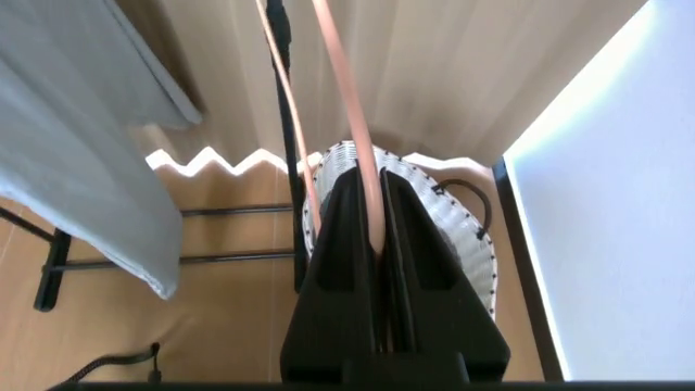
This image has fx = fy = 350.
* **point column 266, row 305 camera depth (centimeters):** 103
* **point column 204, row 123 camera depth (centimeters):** 95
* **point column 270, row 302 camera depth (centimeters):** 103
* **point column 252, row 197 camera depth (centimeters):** 114
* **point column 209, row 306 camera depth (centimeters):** 101
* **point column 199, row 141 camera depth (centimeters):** 104
